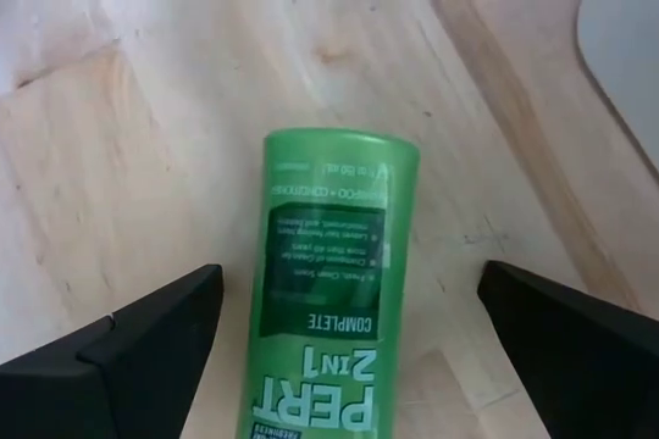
What distance separates the green bottle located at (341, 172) from the camera (cm)? Number only. Answer: 8.4
What is the two-direction offset between the gripper axis and the green bottle (cm)? Number only. Use signs: + is left and down. Answer: (+0.7, -3.5)
